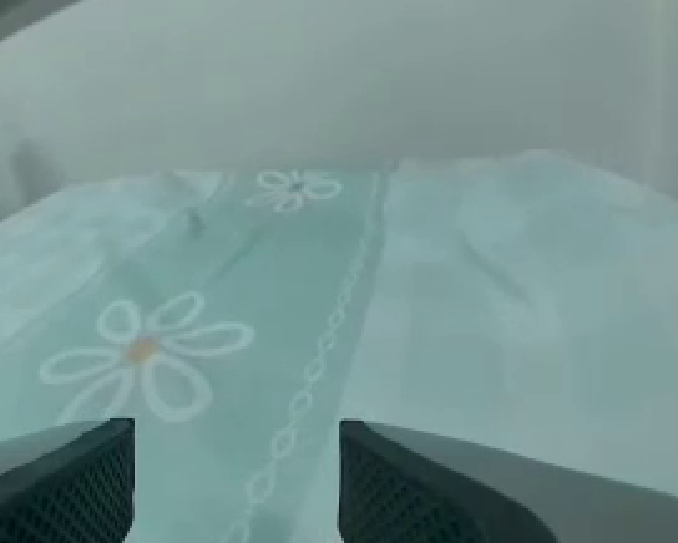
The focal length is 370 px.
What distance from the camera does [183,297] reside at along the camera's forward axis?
11.50 inches

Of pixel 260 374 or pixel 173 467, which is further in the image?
pixel 260 374

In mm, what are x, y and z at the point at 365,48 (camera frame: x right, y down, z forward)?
(88, -560, 877)

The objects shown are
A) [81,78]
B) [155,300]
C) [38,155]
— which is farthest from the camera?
[38,155]

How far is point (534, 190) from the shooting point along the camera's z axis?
1.049ft

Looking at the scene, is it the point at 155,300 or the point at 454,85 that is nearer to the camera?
the point at 155,300

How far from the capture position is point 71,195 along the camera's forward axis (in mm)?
586

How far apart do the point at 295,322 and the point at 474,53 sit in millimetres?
893

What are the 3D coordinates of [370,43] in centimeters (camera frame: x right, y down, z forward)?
(10.1, -57.0, 86.9)

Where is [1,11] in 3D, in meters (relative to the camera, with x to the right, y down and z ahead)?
(-1.285, -1.043, 0.888)

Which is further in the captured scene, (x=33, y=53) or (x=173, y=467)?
(x=33, y=53)

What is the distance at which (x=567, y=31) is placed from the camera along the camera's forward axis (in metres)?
0.782

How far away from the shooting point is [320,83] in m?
0.937

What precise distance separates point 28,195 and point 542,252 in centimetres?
188.7

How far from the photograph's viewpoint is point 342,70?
91.3 centimetres

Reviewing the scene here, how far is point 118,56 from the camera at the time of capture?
95.5 centimetres

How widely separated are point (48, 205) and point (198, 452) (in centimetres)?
63.9

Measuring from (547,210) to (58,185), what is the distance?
165.7cm

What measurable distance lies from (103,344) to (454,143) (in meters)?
0.952

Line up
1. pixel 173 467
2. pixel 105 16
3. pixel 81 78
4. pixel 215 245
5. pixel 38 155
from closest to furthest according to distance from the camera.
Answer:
pixel 173 467
pixel 215 245
pixel 105 16
pixel 81 78
pixel 38 155

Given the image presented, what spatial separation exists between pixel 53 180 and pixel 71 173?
0.424 feet

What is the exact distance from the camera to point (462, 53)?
0.851 m

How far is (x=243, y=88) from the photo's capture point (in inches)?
38.15
